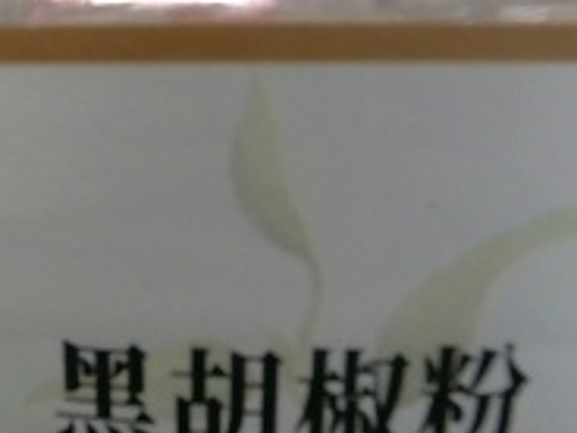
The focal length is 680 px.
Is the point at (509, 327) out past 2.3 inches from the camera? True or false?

false

